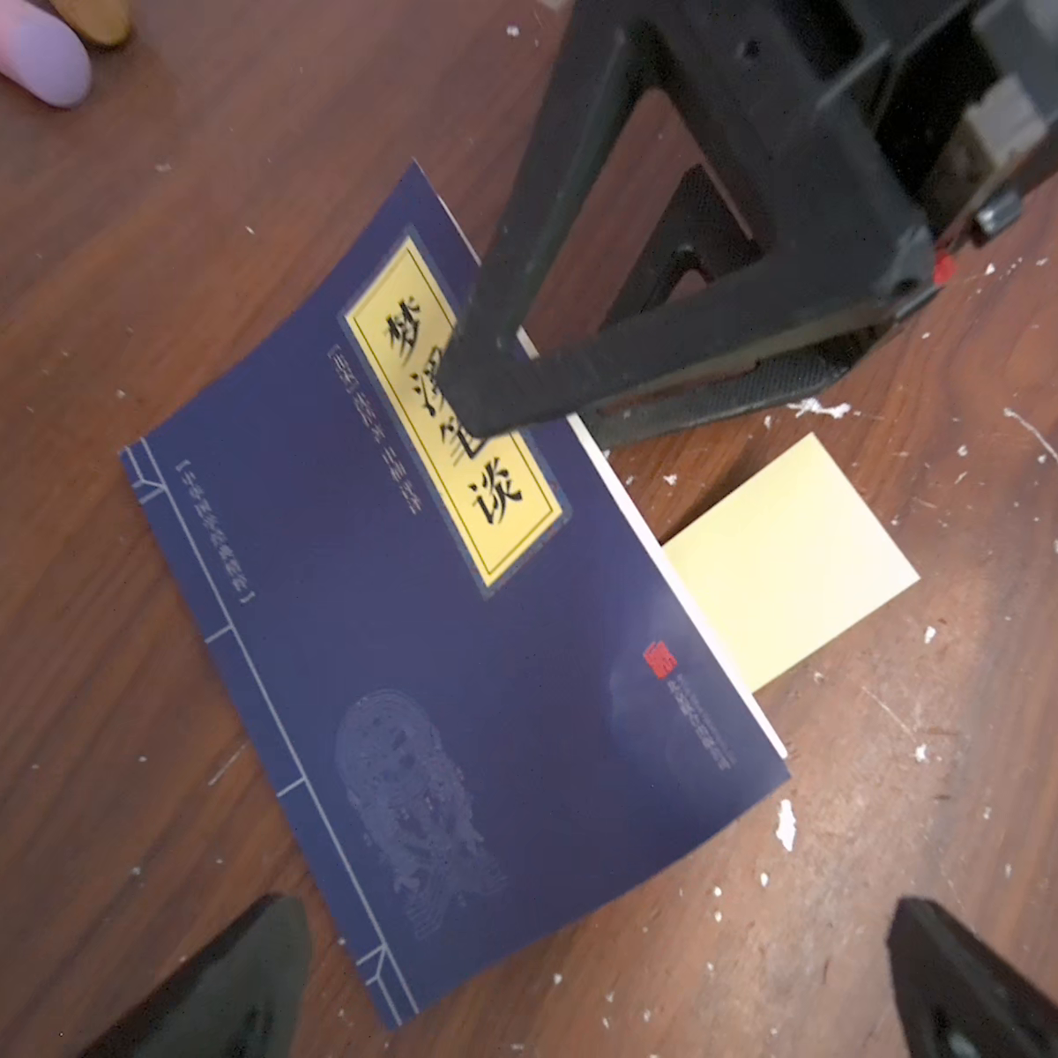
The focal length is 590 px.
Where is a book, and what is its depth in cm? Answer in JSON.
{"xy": [449, 641], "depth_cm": 16.1}
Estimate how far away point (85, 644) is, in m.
0.18
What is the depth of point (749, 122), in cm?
9.0
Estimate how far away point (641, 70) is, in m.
0.10
